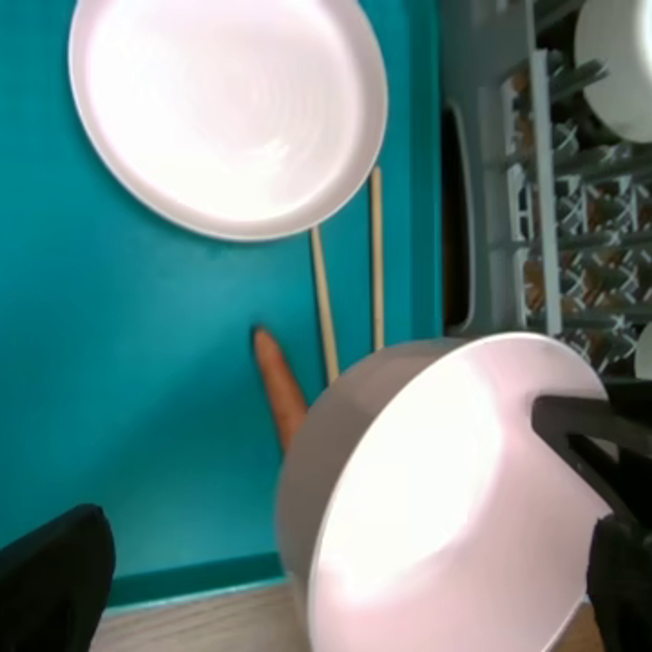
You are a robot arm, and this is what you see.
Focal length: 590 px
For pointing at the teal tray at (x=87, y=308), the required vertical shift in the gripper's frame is down.
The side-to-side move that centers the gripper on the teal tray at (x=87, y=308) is 150 millimeters left.
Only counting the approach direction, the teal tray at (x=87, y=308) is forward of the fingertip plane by 232 millimeters.
